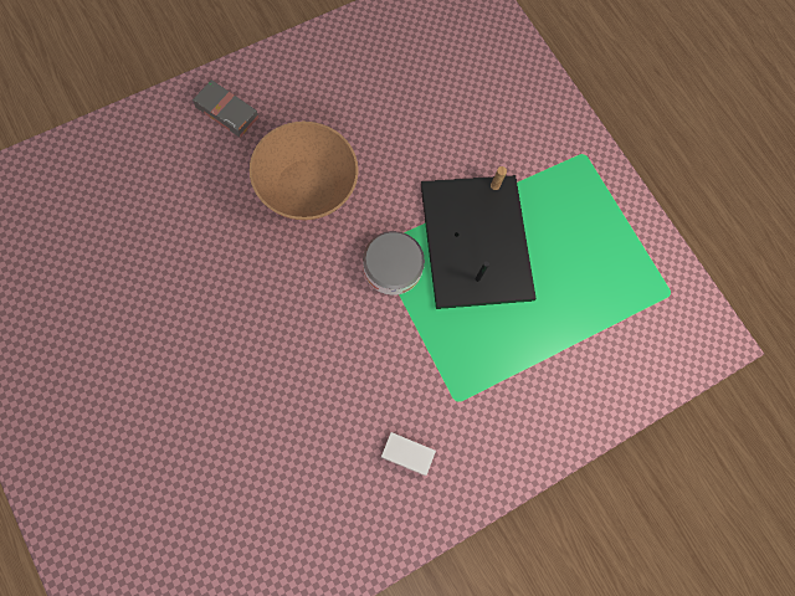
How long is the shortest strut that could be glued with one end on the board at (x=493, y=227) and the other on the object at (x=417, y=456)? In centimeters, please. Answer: 18 centimeters
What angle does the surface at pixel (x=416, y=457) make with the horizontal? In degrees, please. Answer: 0°
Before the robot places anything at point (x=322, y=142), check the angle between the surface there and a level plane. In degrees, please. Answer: 61°
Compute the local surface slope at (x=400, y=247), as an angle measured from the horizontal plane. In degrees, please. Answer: 0°
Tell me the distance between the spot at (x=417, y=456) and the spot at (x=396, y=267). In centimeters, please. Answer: 25 centimeters
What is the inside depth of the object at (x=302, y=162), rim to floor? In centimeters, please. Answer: 5 centimeters
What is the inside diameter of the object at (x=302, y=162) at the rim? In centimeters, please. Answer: 14 centimeters
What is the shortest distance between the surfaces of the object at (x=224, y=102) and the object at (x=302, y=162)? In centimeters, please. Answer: 6 centimeters
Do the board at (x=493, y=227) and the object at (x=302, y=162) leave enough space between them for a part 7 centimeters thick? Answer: yes
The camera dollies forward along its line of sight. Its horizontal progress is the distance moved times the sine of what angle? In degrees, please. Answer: 17°
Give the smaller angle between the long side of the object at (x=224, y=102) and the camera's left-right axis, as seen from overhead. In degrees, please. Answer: 35°
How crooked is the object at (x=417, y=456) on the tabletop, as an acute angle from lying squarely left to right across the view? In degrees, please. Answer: 22°
